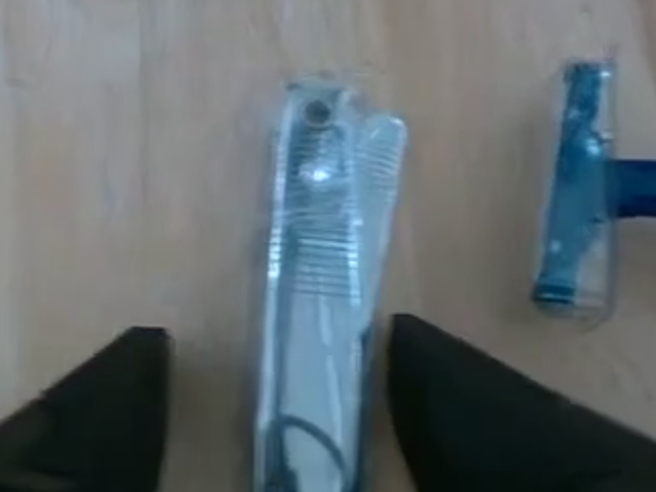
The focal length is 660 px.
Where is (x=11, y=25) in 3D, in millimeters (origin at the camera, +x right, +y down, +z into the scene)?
(-54, -38, 106)

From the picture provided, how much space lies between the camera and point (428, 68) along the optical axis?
11.3 centimetres

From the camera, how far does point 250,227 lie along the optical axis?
0.341 feet

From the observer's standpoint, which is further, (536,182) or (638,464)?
(536,182)

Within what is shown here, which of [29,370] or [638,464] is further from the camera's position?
[29,370]

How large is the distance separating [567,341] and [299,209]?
46mm

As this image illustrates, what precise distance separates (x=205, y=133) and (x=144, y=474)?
0.054 m

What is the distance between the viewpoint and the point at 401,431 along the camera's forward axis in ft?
0.336

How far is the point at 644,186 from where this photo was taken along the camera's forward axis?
4.02 inches

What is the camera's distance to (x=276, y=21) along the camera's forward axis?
111mm

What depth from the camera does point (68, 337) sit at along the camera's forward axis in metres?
0.099

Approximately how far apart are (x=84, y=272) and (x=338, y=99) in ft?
0.159

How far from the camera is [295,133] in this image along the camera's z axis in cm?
10.2

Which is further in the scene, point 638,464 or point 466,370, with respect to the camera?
point 466,370

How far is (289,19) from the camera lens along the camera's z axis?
0.112 metres

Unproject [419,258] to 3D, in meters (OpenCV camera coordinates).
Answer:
(0.014, 0.002, 0.108)
